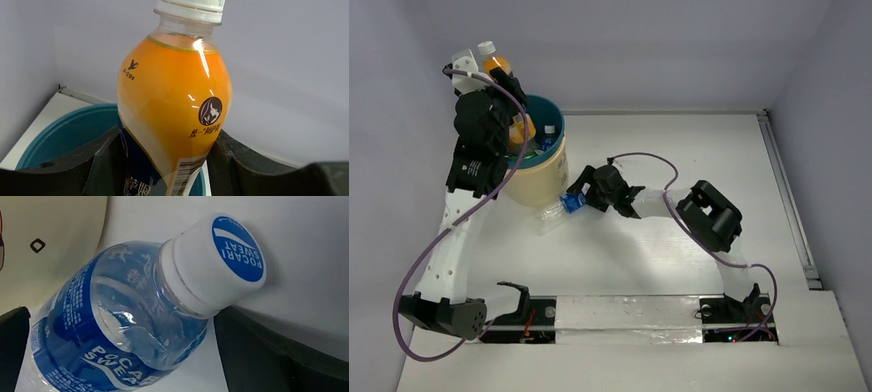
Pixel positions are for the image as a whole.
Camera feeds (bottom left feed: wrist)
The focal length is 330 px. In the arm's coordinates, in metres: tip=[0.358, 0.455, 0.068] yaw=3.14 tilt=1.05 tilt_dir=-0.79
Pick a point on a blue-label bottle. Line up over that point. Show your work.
Blue-label bottle: pixel (116, 328)
Spot straight below the gripper: (121, 313)
Gap right in the image: about 0.022 m
Gap up in the image: about 0.005 m (measured parallel to the ground, though from here the point appears below the landing spot)
Image right, in the arm's axes = (cos(yaw), sin(yaw)) = (cos(3.14), sin(3.14)) = (-1.000, 0.002)
Image up, in the arm's axes = (-sin(yaw), cos(yaw)) = (-0.002, -1.000)
Move = gap right * image right + gap up * image up = 0.022 * (-1.000, 0.002) + 0.005 * (-0.002, -1.000) = (-0.022, -0.005) m
Target = tip + move = (0.358, 0.455) + (-0.022, -0.005) = (0.336, 0.450) m
Distance to move = sqrt((-0.022)^2 + (-0.005)^2) = 0.023 m
Already lined up (within 0.02 m)? 0.023 >= 0.02, so no
